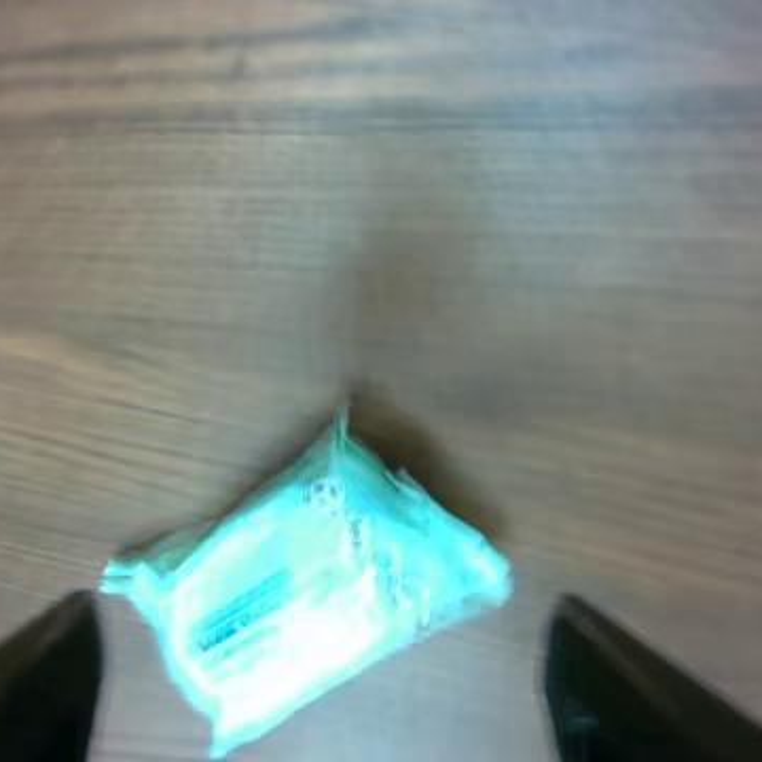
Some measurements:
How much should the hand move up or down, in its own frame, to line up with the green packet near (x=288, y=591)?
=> Down: 3.4 inches.
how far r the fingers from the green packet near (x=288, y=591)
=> 5.4 inches.
